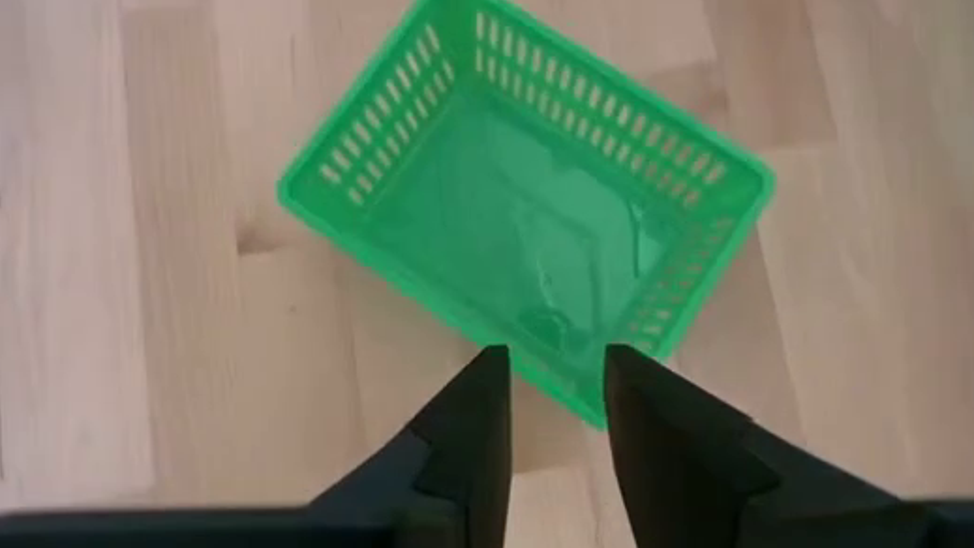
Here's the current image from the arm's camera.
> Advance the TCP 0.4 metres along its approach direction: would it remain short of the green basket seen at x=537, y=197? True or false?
False.
